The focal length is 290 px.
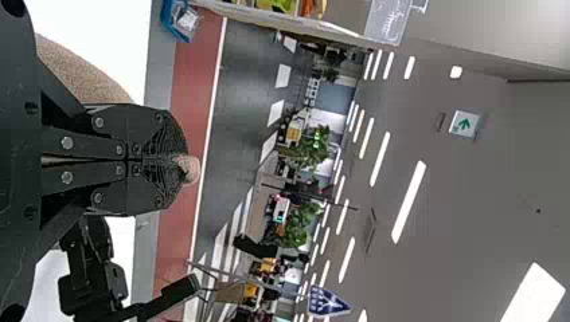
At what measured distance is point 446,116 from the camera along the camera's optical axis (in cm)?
369.8

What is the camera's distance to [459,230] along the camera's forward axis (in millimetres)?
2799

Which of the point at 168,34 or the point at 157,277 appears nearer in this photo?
the point at 168,34

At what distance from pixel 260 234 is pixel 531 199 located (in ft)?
27.971

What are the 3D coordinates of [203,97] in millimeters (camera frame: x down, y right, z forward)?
(-625, -813, 2902)

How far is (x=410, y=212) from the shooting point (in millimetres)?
4109

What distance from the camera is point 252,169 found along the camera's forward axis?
6280 mm

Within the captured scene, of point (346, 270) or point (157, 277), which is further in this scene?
point (346, 270)

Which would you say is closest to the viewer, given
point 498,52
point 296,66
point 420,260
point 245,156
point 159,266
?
point 498,52

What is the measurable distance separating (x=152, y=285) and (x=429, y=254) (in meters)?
2.945

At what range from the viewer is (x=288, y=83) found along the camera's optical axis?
8.398 m

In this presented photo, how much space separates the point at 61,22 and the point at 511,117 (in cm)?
300.3

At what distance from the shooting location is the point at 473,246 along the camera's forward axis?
8.236 feet

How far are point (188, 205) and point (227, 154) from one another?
122.0 centimetres

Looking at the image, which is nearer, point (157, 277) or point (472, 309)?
point (472, 309)

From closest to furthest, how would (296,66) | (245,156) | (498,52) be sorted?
(498,52) → (245,156) → (296,66)

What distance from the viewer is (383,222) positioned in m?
5.203

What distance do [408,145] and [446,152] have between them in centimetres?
147.2

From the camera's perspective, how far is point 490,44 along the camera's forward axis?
1809 millimetres

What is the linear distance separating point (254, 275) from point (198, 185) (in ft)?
23.497

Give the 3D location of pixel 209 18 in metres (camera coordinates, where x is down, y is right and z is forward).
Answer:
(-1.266, -0.678, 2.579)

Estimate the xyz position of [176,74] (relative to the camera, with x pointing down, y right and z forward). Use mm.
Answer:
(-669, -848, 2270)

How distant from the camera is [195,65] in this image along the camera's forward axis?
2556 mm
